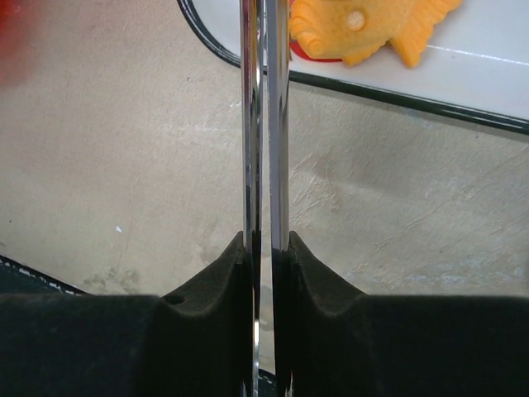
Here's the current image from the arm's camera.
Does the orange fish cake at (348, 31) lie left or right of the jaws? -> right
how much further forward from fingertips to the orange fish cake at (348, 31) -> 4.8cm
